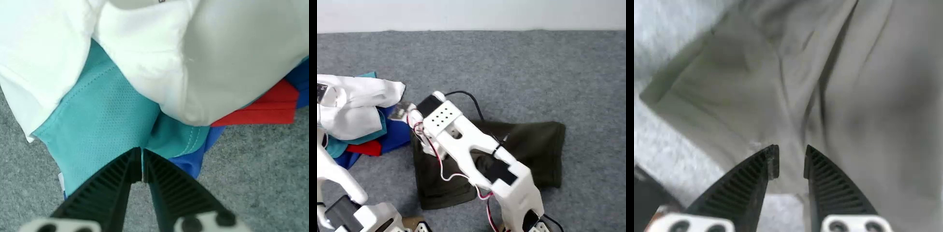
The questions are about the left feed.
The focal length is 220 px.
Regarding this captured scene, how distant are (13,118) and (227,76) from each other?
248 mm

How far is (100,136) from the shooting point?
0.129 metres

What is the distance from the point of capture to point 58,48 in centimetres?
10.5

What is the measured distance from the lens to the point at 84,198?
0.290ft

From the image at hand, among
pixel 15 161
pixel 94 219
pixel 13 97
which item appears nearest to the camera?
pixel 94 219

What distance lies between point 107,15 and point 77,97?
0.052 m

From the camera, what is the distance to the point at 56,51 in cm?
10.7

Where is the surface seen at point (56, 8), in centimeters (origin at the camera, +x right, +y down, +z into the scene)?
(-4.0, -4.5, 9.1)

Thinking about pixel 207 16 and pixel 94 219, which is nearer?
pixel 94 219

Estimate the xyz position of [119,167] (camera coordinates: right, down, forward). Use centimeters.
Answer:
(-1.7, 2.5, 10.8)

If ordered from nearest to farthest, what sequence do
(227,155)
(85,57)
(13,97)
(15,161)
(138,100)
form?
(85,57), (138,100), (13,97), (227,155), (15,161)

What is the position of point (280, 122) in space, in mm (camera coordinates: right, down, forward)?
(97, 4, 168)

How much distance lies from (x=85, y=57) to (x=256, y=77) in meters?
0.094

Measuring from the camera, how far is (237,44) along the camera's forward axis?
0.392 ft

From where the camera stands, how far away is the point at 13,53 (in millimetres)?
114

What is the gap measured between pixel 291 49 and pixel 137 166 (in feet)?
0.357

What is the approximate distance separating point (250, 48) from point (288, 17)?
0.025 meters

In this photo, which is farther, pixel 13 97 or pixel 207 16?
pixel 13 97

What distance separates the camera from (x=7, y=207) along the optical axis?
0.941ft

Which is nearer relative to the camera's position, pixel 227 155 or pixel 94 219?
pixel 94 219

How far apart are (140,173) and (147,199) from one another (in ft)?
0.406

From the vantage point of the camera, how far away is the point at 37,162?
260mm

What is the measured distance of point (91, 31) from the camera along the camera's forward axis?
0.098 metres
